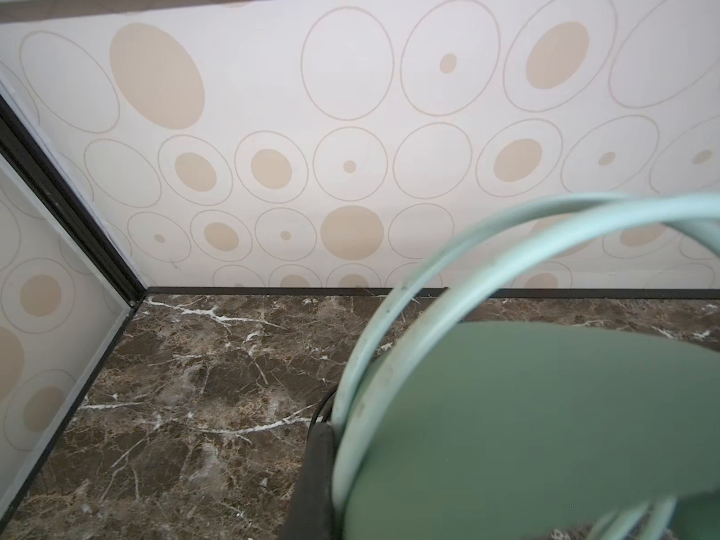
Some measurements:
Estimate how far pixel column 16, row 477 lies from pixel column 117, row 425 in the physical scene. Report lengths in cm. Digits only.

15.4

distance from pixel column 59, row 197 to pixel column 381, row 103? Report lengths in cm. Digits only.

47.7

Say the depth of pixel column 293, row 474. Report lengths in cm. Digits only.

35.4

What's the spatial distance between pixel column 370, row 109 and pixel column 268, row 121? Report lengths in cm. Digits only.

12.9

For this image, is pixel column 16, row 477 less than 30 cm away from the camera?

No.

